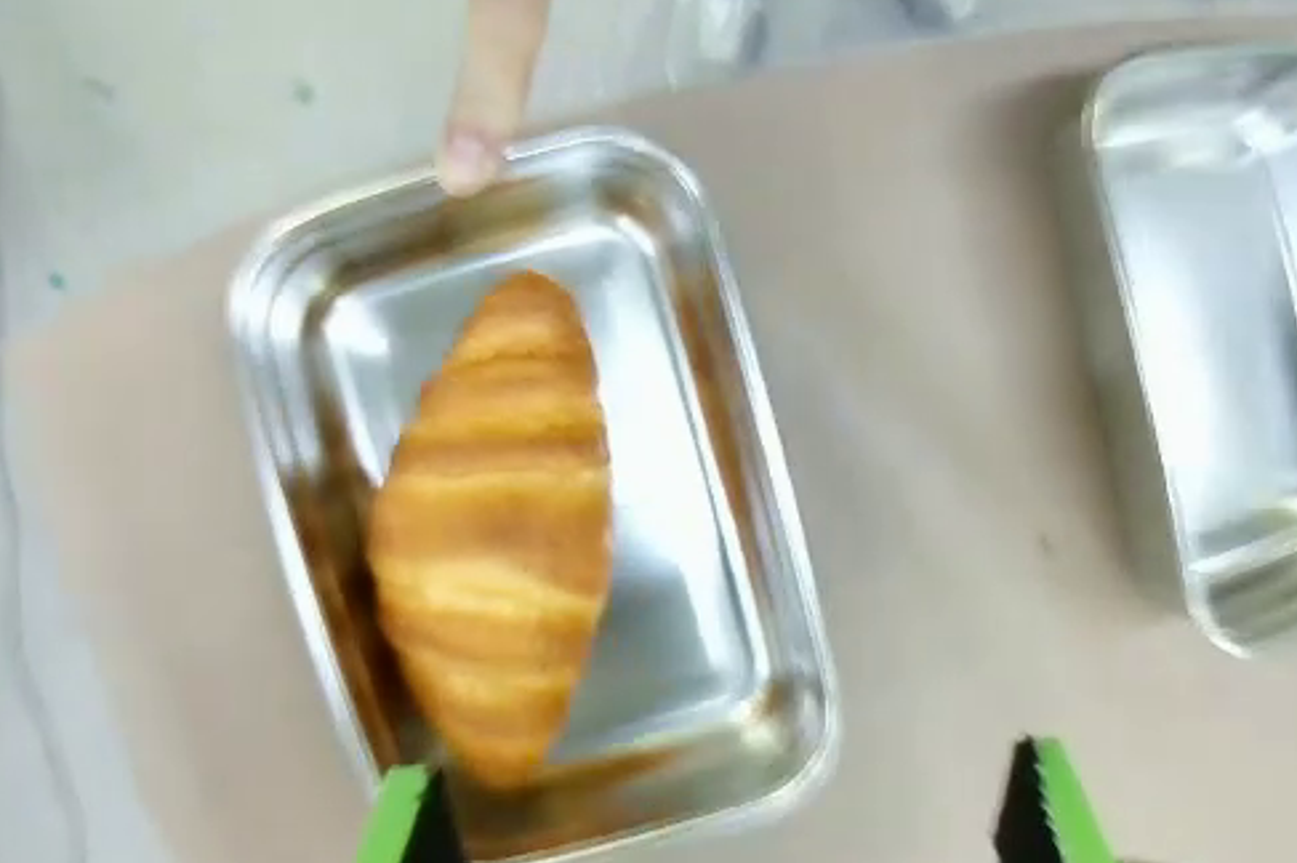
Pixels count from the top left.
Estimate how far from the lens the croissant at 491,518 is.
~246mm.

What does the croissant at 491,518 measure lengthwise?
~148mm.

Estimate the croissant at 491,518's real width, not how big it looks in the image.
~67mm.

